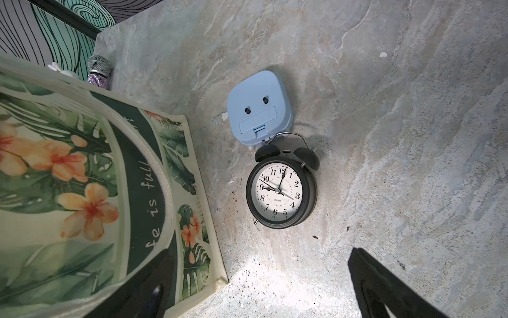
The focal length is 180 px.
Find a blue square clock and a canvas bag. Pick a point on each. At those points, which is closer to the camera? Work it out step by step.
Blue square clock: at (260, 110), depth ≈ 25.5 cm
Canvas bag: at (82, 179), depth ≈ 16.4 cm
Comparison: 16.4 < 25.5
Answer: canvas bag
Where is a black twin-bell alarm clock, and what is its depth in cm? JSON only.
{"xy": [280, 190], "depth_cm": 22.8}
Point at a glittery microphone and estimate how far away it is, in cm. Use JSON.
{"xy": [99, 71], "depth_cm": 49.1}
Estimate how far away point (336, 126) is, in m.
0.24
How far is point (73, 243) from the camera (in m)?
0.14
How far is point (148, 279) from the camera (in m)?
0.08
